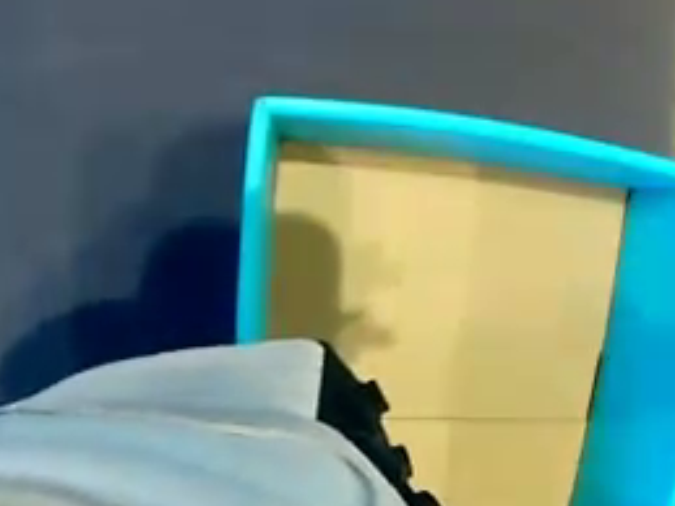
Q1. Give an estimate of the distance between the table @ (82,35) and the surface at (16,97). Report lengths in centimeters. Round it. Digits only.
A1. 7

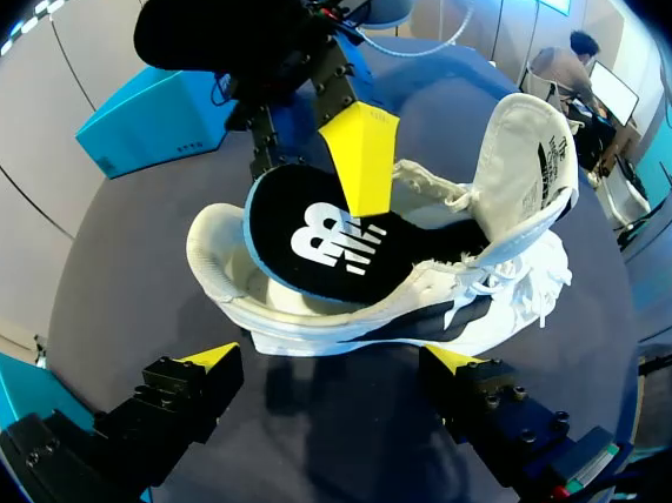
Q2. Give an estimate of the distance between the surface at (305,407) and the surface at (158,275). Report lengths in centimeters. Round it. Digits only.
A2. 21

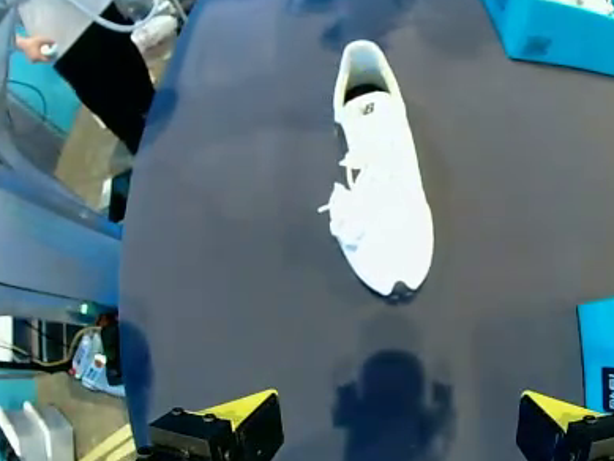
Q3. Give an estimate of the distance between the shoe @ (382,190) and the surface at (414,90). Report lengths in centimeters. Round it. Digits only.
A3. 22

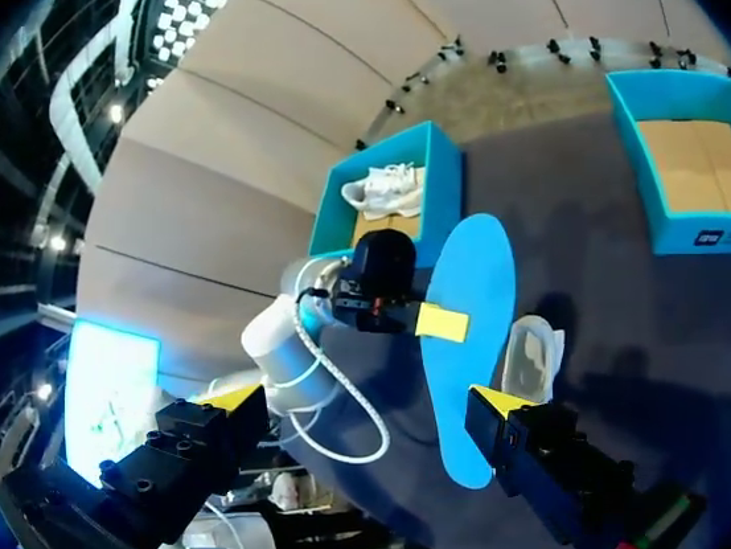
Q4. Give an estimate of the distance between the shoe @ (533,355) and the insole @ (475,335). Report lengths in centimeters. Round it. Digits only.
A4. 27

